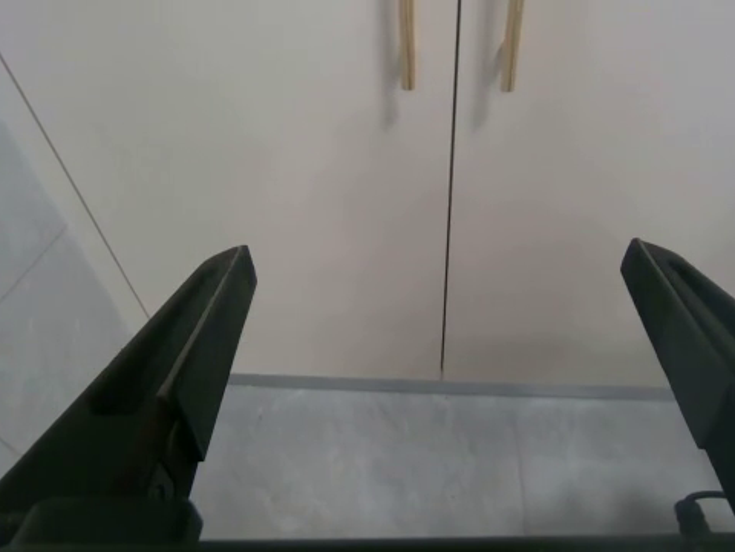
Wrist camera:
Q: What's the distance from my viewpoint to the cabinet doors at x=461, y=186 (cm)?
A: about 54.9cm
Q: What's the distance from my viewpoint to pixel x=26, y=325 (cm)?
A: about 61.2cm
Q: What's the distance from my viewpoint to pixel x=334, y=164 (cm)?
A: about 55.0cm
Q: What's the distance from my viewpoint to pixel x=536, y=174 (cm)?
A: about 52.8cm
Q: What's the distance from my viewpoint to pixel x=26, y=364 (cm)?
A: about 60.4cm
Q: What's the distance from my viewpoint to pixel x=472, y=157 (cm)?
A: about 52.4cm
